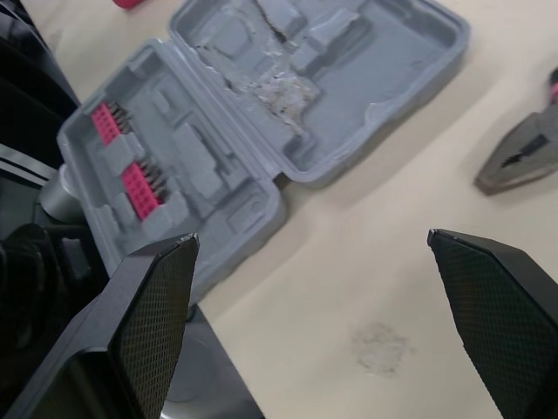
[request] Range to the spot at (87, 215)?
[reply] ~243 mm
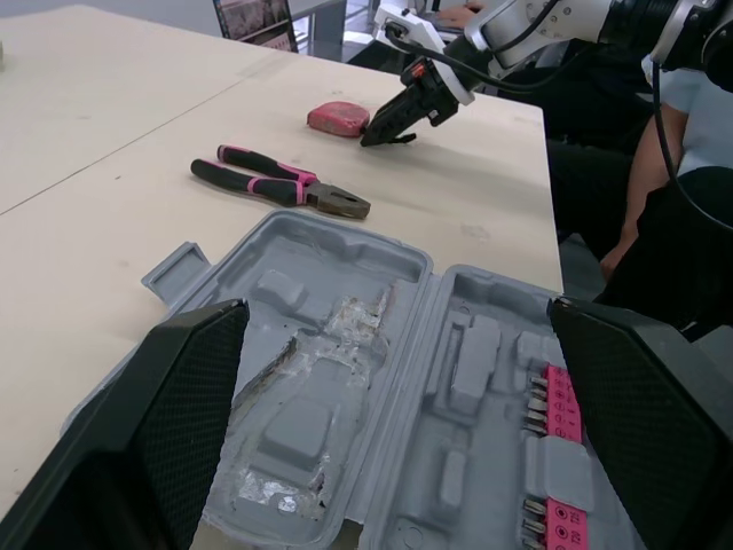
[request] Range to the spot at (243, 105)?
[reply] ~529 mm
